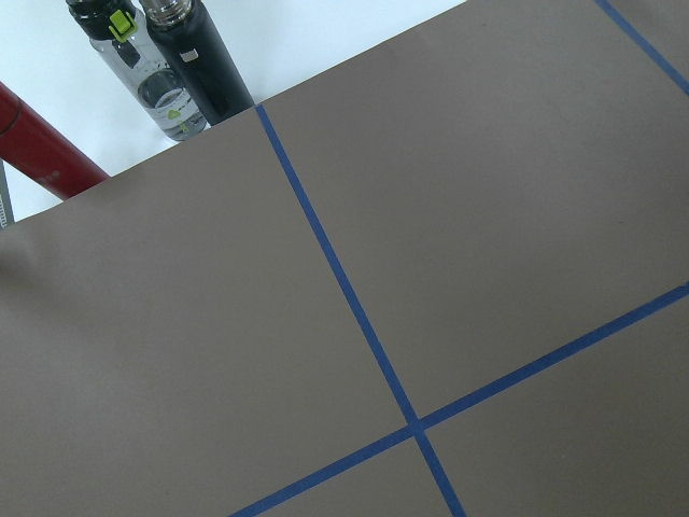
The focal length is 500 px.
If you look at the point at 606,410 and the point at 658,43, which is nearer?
the point at 606,410

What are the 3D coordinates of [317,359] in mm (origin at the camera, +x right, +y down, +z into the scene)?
(-26, 92, 472)

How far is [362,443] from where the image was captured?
439 millimetres

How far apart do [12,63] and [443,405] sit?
2.900 feet

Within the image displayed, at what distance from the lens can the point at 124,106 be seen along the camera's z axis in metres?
0.750

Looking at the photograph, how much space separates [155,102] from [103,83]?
0.668 feet

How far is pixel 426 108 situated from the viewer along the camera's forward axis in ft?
1.801

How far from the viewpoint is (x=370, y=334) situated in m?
0.472

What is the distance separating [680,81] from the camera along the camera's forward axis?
511mm

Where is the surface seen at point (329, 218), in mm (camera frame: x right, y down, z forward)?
(-16, -45, 522)

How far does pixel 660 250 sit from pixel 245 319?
39.4 centimetres

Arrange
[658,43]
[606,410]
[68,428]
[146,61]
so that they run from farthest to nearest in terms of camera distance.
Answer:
[146,61] → [658,43] → [68,428] → [606,410]

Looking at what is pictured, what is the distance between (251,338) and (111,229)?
0.215 metres

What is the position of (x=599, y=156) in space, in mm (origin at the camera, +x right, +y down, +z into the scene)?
(252, -104, 497)

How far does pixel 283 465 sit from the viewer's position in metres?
0.443

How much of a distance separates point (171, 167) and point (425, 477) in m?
0.423

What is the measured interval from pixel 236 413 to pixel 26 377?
0.232m

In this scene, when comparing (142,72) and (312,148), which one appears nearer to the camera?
(312,148)

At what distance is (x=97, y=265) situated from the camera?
547 mm

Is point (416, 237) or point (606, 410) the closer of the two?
point (606, 410)

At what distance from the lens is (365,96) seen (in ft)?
1.862

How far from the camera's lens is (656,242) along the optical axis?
18.03 inches

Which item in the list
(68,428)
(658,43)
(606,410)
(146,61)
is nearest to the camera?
(606,410)
